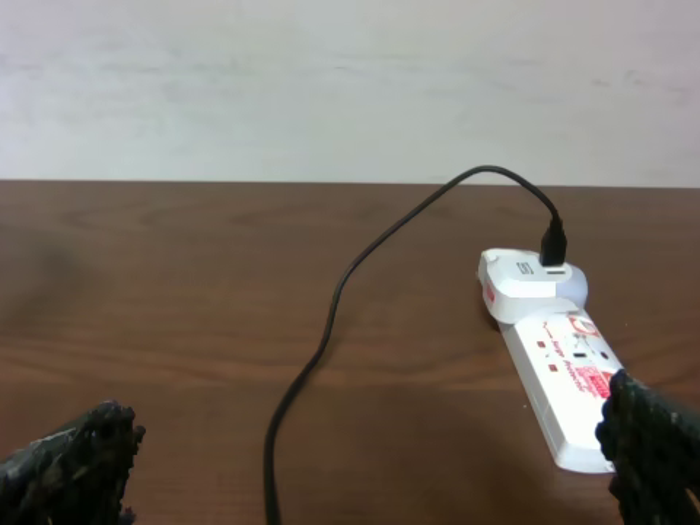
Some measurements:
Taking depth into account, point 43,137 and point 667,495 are 71 centimetres apart.
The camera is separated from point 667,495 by 8 centimetres.
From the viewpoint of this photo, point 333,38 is 53 centimetres away.
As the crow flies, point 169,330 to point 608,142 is 56 centimetres.
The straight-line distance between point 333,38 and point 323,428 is 43 centimetres.
